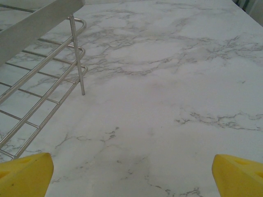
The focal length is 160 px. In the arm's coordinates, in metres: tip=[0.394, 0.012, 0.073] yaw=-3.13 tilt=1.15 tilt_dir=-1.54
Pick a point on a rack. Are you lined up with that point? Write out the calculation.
Rack: pixel (76, 55)
Where the gripper would land if lowered straight down: (135, 187)
Gap right in the image ≈ -0.055 m
Gap up in the image ≈ 0.104 m
Image right, in the arm's axes = (cos(yaw), sin(yaw)) = (cos(-3.13), sin(-3.13)) = (-1.000, -0.012)
Image up, in the arm's axes = (-sin(yaw), cos(yaw)) = (0.012, -1.000)
Move = gap right · image right + gap up · image up = -0.055 · (-1.000, -0.012) + 0.104 · (0.012, -1.000) = (0.056, -0.103) m
New position = tip + move = (0.394, 0.012) + (0.056, -0.103) = (0.450, -0.091) m
Distance to move = √(0.056² + (-0.103)²) = 0.117 m
Lined up (within 0.02 m)? 0.117 ≥ 0.02, so no
